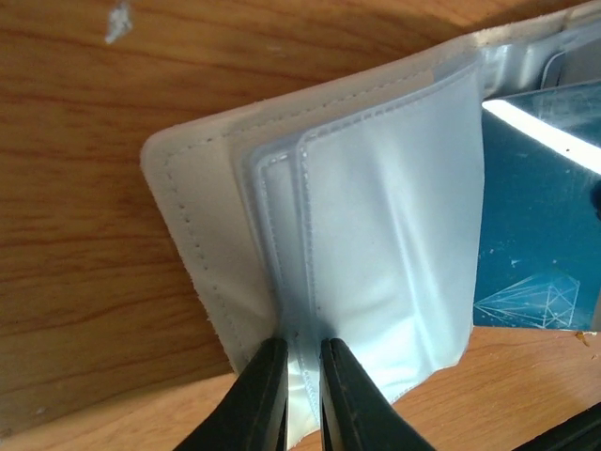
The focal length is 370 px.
Q: Estimate the distance between the camera and the card holder at 208,208. Give it in inches. Just the number. It may not be in the frame, in which case answer null.
A: 2.7
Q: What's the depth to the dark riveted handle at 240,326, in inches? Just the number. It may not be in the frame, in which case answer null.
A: null
